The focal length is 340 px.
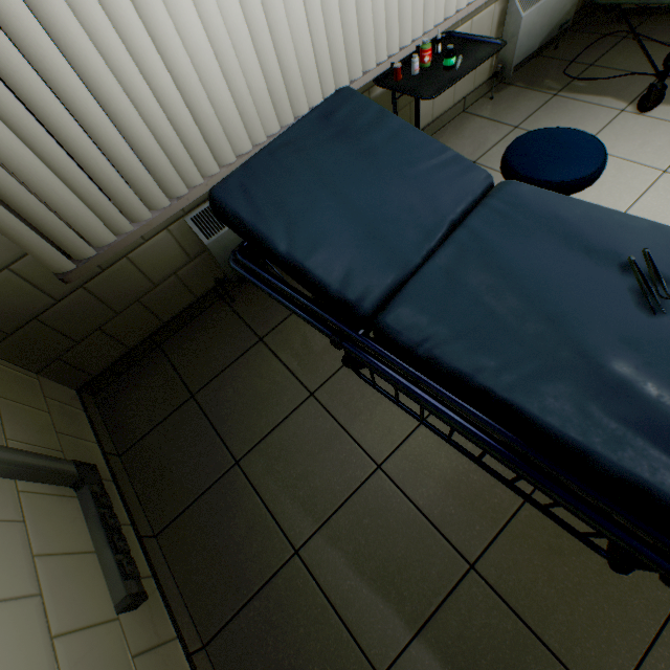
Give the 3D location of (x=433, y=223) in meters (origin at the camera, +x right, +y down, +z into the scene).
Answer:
(0.32, -0.37, 1.10)

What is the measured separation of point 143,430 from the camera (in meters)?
1.87

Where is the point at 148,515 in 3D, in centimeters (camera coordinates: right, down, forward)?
(-91, 88, 163)

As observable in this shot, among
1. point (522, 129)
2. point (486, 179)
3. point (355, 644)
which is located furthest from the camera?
point (522, 129)

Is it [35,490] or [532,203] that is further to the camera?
[35,490]

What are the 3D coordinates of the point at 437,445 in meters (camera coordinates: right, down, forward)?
(0.47, 0.51, 1.54)

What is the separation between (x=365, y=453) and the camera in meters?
1.58

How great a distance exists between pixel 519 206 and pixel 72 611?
1.87m

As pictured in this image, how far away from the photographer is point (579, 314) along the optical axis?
865 millimetres

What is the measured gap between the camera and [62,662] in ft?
2.96

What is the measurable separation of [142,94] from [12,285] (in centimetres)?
100

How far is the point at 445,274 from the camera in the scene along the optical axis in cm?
100

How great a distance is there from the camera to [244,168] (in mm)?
1162

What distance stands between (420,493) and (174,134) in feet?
6.18

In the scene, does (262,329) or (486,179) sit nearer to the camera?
(486,179)

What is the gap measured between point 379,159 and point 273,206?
0.42m

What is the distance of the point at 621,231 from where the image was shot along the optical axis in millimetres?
956

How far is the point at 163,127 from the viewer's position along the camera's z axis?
141 centimetres

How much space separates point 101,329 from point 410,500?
1838 mm

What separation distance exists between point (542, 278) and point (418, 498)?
3.36ft

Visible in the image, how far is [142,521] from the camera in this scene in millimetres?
1575

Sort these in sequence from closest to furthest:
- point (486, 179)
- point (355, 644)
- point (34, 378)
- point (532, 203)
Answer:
point (532, 203)
point (486, 179)
point (355, 644)
point (34, 378)

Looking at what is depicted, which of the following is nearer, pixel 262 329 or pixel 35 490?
pixel 35 490
